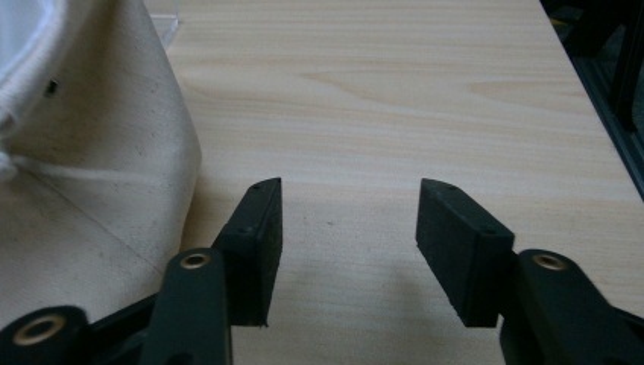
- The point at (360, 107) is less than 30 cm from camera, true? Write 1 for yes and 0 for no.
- 1
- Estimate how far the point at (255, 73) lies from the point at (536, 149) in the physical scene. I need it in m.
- approximately 0.143 m
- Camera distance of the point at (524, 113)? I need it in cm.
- approximately 15.7 cm
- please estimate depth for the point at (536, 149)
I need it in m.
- approximately 0.145 m
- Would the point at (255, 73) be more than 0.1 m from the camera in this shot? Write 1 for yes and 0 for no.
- 1
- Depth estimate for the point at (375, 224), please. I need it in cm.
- approximately 12.8 cm
